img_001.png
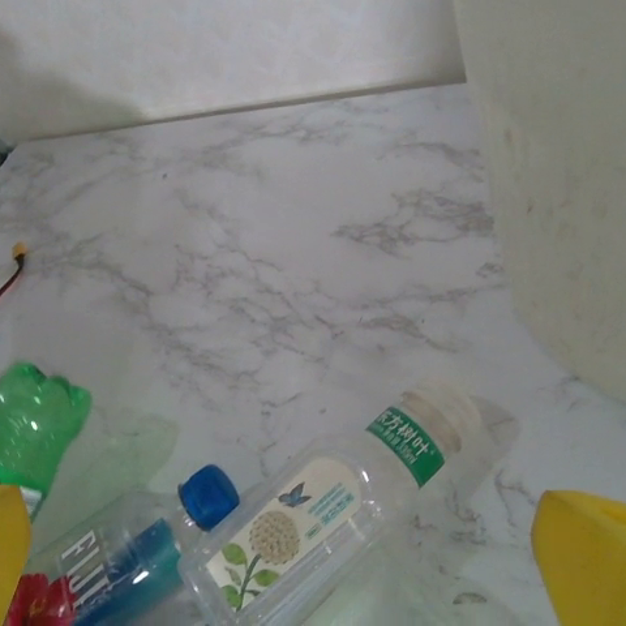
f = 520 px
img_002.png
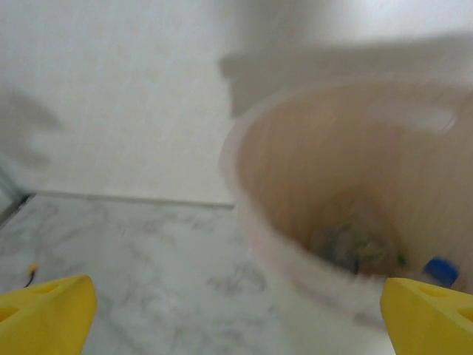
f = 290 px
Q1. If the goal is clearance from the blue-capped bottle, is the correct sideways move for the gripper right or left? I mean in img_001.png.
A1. right

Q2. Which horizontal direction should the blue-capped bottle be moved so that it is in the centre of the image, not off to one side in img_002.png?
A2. left

